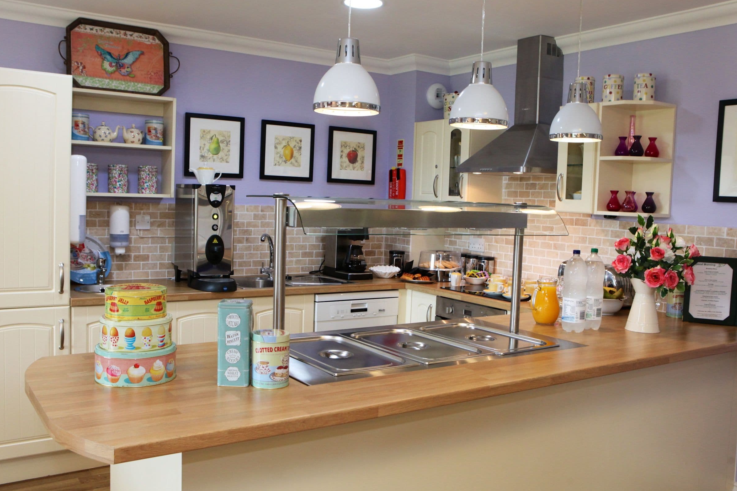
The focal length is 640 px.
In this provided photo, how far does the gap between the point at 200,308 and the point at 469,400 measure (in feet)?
7.54

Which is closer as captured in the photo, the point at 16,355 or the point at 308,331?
the point at 16,355

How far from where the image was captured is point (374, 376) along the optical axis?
6.69ft

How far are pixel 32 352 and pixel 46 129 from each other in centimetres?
116

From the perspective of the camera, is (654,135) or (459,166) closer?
(654,135)

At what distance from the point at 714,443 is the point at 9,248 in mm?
3636

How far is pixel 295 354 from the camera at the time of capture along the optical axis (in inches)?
89.8

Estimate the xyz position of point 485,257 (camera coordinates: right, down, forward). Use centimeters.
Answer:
(86, 9, 472)

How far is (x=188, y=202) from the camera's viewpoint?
400 centimetres

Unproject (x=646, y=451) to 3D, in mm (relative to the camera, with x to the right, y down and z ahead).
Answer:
(1194, 883, 2743)

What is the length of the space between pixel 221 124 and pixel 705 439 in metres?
3.46

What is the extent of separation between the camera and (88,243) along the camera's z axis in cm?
390

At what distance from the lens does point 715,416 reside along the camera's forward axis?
3.11 m

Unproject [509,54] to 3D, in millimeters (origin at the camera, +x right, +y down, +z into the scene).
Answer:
(957, -1299, 4365)

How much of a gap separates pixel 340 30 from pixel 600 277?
7.47ft

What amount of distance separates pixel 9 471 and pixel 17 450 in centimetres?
14

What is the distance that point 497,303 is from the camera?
3869 millimetres

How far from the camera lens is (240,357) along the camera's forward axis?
185 centimetres

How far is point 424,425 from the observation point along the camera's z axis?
2.02 m

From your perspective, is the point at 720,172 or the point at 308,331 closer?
the point at 720,172

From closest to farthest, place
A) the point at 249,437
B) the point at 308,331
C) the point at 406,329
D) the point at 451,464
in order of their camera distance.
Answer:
the point at 249,437 → the point at 451,464 → the point at 406,329 → the point at 308,331

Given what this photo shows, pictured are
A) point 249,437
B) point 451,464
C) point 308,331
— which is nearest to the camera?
point 249,437

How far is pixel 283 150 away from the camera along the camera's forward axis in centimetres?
472
